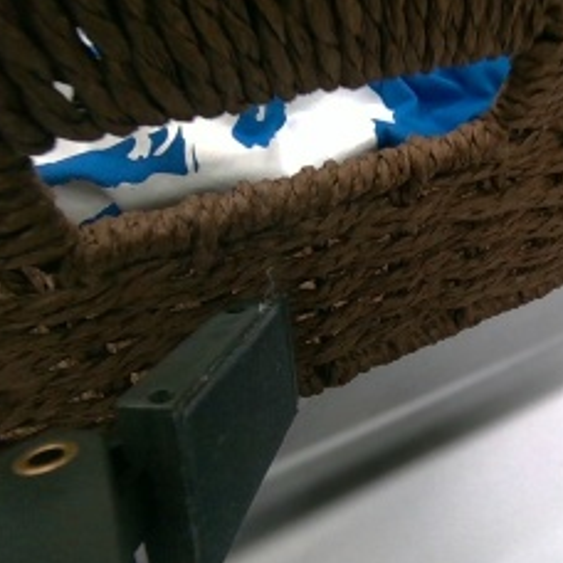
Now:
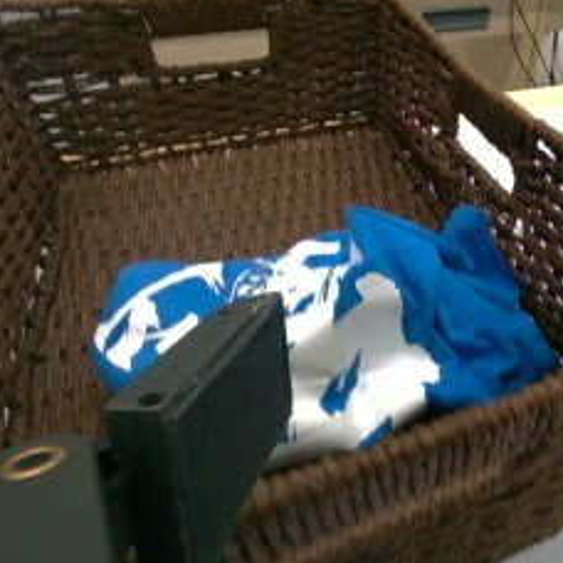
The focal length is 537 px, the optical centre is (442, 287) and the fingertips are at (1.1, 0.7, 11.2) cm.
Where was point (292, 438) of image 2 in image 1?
[196, 170]
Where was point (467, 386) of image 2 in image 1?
[428, 128]
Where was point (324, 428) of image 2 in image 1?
[241, 162]
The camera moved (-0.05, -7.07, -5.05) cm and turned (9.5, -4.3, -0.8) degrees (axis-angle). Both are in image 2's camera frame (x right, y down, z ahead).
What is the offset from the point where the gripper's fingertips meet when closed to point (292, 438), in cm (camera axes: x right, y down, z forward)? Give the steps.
In image 1: (196, 170)
Lens distortion: small
Corrected for the turn = (196, 170) rotated by (-9.5, 4.3, 0.8) degrees = (249, 260)
Parallax in y = 260 - 438 = -178 px
Pixels from centre = 260 - 287 = -27 px
Depth = (focal length * move down - pixels from centre * move ahead) / parallax = (537 * (-7.07) - (-27) * (-5.05)) / (-178) = (-3796.59 - 136.35) / (-178) = -3932.94 / (-178) = 22.1 cm
Right of the camera = (x - centre x) * depth / focal length = (292 - 442) * 22.1 / 537 = -6.2 cm
Down from the camera = (y - centre y) * depth / focal length = (438 - 287) * 22.1 / 537 = 6.2 cm
From the fingertips = (right, down, depth) - fingertips = (-6.2, 6.2, 22.1) - (1.1, 0.7, 11.2) = (-7.3, 5.5, 10.9) cm
Would closing now pinch that exact spot? no
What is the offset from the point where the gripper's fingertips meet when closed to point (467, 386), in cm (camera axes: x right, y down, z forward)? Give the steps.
In image 1: (428, 128)
Lens distortion: small
Corrected for the turn = (428, 128) rotated by (-9.5, 4.3, 0.8) degrees = (470, 221)
Parallax in y = 221 - 386 = -165 px
Pixels from centre = 221 - 287 = -66 px
Depth = (focal length * move down - pixels from centre * move ahead) / parallax = (537 * (-7.07) - (-66) * (-5.05)) / (-165) = (-3796.59 - 333.3) / (-165) = -4129.89 / (-165) = 25.0 cm
Right of the camera = (x - centre x) * depth / focal length = (467 - 442) * 25.0 / 537 = 1.2 cm
Down from the camera = (y - centre y) * depth / focal length = (386 - 287) * 25.0 / 537 = 4.6 cm
From the fingertips = (right, down, depth) - fingertips = (1.2, 4.6, 25.0) - (1.1, 0.7, 11.2) = (0.1, 3.9, 13.8) cm
Would closing now pinch that exact spot? no
